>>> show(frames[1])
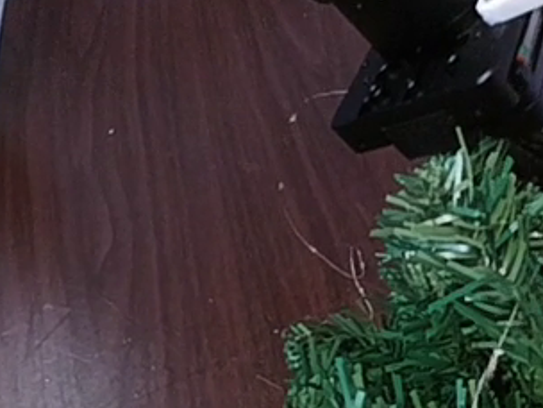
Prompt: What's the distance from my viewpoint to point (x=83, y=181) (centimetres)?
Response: 41.9

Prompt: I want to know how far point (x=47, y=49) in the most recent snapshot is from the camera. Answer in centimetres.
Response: 49.7

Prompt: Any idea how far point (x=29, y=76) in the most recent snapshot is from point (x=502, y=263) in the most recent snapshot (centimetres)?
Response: 44.7

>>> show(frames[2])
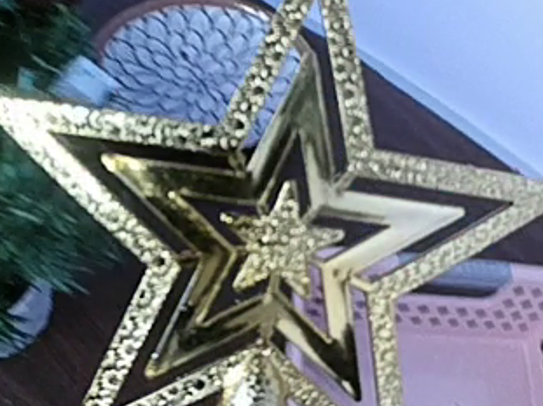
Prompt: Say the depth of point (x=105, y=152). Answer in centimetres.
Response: 8.6

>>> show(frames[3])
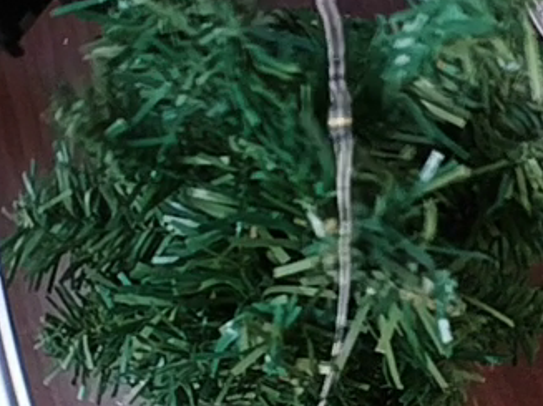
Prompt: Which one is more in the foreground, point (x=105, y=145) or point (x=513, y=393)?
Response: point (x=105, y=145)

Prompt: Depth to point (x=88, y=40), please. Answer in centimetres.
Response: 46.4

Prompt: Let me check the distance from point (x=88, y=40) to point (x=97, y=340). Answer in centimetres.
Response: 37.1

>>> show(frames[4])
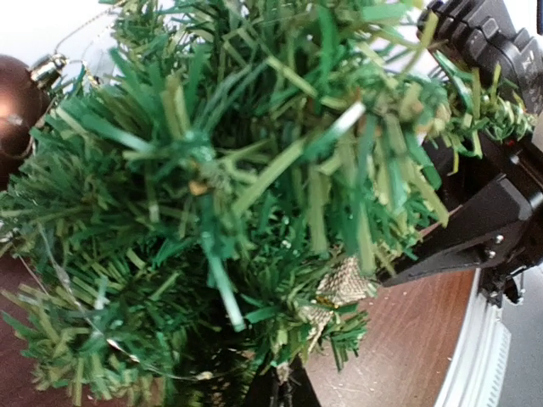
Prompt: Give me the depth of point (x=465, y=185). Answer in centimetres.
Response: 14.3

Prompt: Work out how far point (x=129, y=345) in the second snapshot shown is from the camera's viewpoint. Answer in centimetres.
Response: 9.0

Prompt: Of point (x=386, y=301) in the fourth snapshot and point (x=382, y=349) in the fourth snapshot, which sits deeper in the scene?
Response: point (x=386, y=301) in the fourth snapshot

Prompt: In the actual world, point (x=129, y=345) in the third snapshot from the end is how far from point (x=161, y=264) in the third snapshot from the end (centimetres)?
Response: 1.4

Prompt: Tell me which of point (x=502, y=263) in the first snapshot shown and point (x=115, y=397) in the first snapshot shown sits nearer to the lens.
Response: point (x=502, y=263) in the first snapshot shown

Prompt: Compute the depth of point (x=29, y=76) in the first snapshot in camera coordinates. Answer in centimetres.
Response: 47.9

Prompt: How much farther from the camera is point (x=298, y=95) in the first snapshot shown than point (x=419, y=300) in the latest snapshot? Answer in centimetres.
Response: 10.9

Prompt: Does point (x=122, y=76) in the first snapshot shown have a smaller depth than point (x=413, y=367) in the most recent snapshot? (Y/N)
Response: N.

